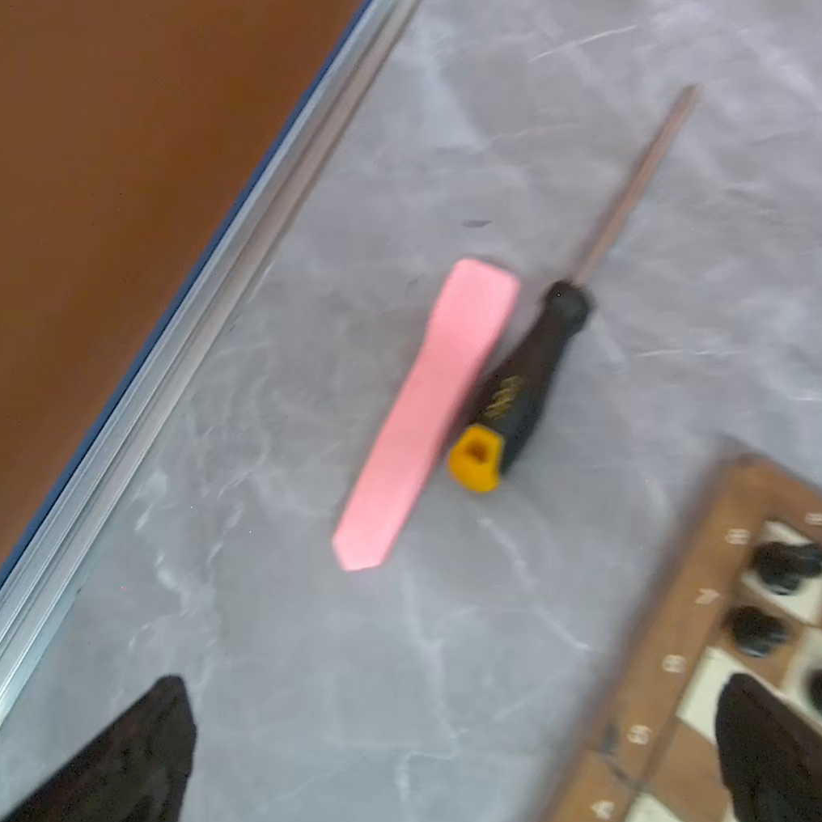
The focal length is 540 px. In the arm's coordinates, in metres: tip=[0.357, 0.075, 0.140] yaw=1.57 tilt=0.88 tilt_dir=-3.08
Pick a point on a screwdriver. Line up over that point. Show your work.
Screwdriver: pixel (510, 395)
Going straight down, the gripper lands at: (477, 680)
Gap right in the image ≈ 0.016 m
Gap up in the image ≈ 0.098 m
Image right, in the arm's axes = (cos(yaw), sin(yaw)) = (cos(1.57), sin(1.57)) = (0.001, 1.000)
Image up, in the arm's axes = (-sin(yaw), cos(yaw)) = (-1.000, 0.001)
Move = gap right * image right + gap up * image up = 0.016 * (0.001, 1.000) + 0.098 * (-1.000, 0.001) = (-0.098, 0.016) m
New position = tip + move = (0.357, 0.075) + (-0.098, 0.016) = (0.259, 0.091) m
Length of the move = sqrt((-0.098)^2 + 0.016^2) = 0.099 m
Lined up before moving (within 0.02 m)? 0.099 >= 0.02, so no
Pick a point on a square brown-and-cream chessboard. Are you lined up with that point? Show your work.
Square brown-and-cream chessboard: pixel (785, 600)
Going straight down, the gripper lands at: (477, 680)
Gap right in the image ≈ 0.113 m
Gap up in the image ≈ 0.025 m
Image right, in the arm's axes = (cos(yaw), sin(yaw)) = (cos(1.57), sin(1.57)) = (0.001, 1.000)
Image up, in the arm's axes = (-sin(yaw), cos(yaw)) = (-1.000, 0.001)
Move = gap right * image right + gap up * image up = 0.113 * (0.001, 1.000) + 0.025 * (-1.000, 0.001) = (-0.025, 0.113) m
New position = tip + move = (0.357, 0.075) + (-0.025, 0.113) = (0.332, 0.188) m
Length of the move = sqrt((-0.025)^2 + 0.113^2) = 0.116 m
Lined up (within 0.02 m)? 0.116 >= 0.02, so no
